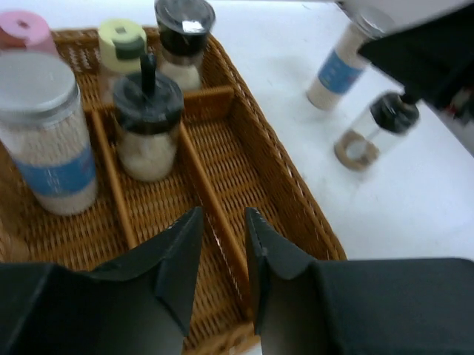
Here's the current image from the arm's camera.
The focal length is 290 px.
lateral correction for the spouted bottle near (148, 126)	left
forward reach from the fingertips to the brown woven wicker tray near (296, 214)	10 cm
fingertip closer (the pink-lidded jar near (26, 29) or the blue-banded cylinder near (339, 71))	the pink-lidded jar
the spouted bottle near (148, 126) distance from lens	25 cm
the brown woven wicker tray near (296, 214) horizontal side vs hand	right
